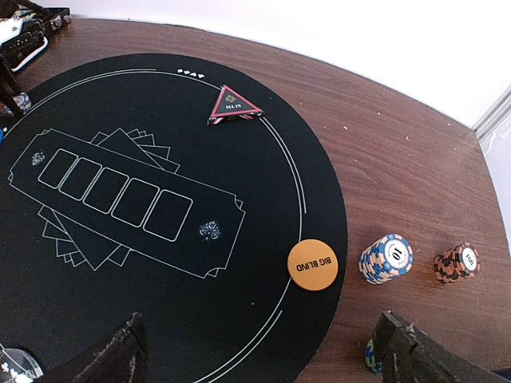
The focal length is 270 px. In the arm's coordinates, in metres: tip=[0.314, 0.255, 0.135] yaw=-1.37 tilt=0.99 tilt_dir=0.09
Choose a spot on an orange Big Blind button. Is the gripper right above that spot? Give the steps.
Orange Big Blind button: pixel (313, 265)
Where the gripper would land: (238, 339)
Error right in the picture: about 0.066 m
Error up in the picture: about 0.064 m
Picture right, in the arm's axes = (cos(yaw), sin(yaw)) = (cos(-1.37), sin(-1.37)) = (0.199, -0.980)
Picture up, in the arm's axes = (-sin(yaw), cos(yaw)) = (0.980, 0.199)
Move = error right * picture right + error up * picture up = 0.066 * (0.199, -0.980) + 0.064 * (0.980, 0.199) = (0.076, -0.052) m
New position = tip + move = (0.314, 0.255) + (0.076, -0.052) = (0.390, 0.203) m
Distance to move = sqrt(0.076^2 + (-0.052)^2) = 0.092 m
Lined up (within 0.02 m)? 0.092 >= 0.02, so no
